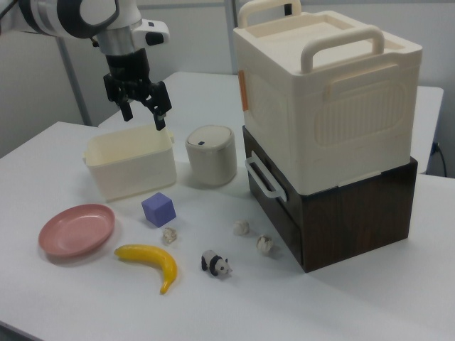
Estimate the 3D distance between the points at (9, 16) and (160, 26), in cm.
24.8
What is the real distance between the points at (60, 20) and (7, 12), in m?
0.104
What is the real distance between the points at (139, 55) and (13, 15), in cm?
21.2
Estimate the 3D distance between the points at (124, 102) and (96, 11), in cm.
25.9
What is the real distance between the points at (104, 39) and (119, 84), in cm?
11.9
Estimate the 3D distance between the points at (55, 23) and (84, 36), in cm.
4.7
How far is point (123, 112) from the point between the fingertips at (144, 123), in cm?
5.1
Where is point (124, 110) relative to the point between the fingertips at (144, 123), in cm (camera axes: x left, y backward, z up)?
4.3, 0.0, 2.8
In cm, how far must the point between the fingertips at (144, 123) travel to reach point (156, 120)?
5.5
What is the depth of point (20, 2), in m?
0.682
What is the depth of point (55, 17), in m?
0.652
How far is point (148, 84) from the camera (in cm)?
82.9
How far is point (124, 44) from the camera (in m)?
0.764
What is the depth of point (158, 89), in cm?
81.7
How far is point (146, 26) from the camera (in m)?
0.777
